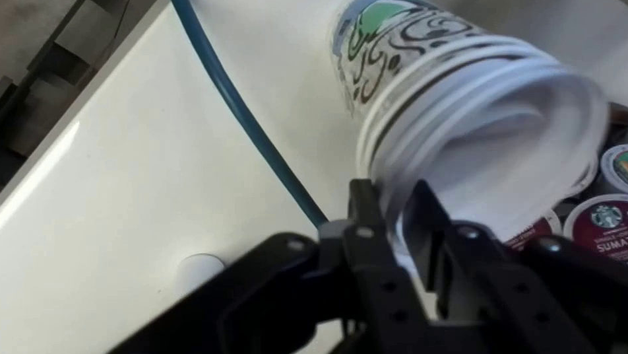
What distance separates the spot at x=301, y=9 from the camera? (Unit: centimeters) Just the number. 26.8
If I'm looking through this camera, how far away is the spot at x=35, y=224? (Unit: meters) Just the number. 0.328
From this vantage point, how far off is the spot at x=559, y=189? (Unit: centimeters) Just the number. 18.8
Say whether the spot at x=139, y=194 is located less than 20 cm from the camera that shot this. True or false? False
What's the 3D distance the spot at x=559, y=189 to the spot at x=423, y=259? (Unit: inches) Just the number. 3.0
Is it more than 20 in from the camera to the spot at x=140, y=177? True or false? False
